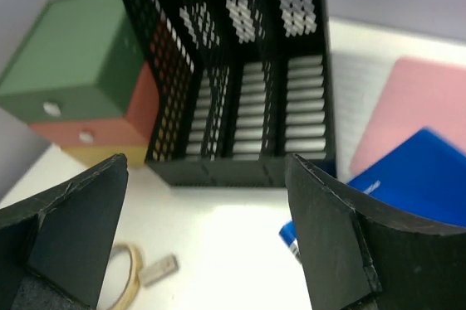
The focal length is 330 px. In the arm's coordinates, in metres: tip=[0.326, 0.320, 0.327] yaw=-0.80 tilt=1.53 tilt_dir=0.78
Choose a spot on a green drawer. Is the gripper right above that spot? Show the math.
Green drawer: pixel (73, 70)
Going straight down, the gripper lands at: (300, 288)
Error right in the image ~ -0.212 m
Error up in the image ~ 0.216 m
Image right, in the arm's axes = (cos(yaw), sin(yaw)) = (cos(-0.80), sin(-0.80)) = (0.697, -0.717)
Image up, in the arm's axes = (-sin(yaw), cos(yaw)) = (0.717, 0.697)
Move = error right * image right + error up * image up = -0.212 * (0.697, -0.717) + 0.216 * (0.717, 0.697) = (0.007, 0.303) m
Goal = tip + move = (0.326, 0.320) + (0.007, 0.303) = (0.333, 0.623) m
Length of the move = sqrt(0.007**2 + 0.303**2) = 0.303 m
Lined up (within 0.02 m)? 0.303 >= 0.02, so no
